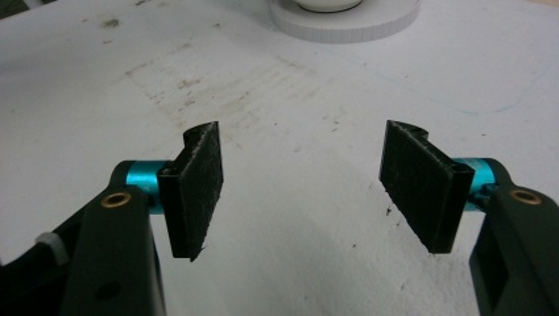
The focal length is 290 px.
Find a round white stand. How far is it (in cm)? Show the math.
Location: (379, 17)
Edges: (274, 21), (411, 21)
Size in pixels = 411 - 274 = 137 px
Real size: about 14.2 cm
Depth = focal length * real size / size in pixels = 290 * 14.2 / 137 = 30.1 cm
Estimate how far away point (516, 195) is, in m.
0.070
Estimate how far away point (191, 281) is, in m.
0.149
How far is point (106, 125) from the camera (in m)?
0.240
